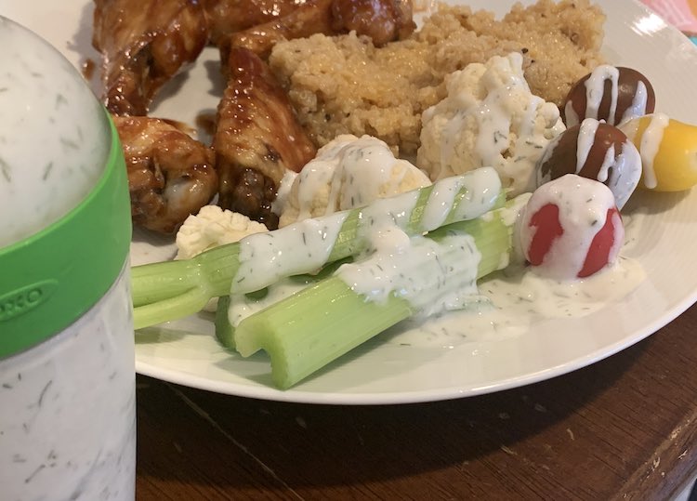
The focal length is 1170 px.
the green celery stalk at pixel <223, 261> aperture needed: 13 mm
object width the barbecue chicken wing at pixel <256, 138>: 30 mm
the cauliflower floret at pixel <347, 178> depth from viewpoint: 342 mm
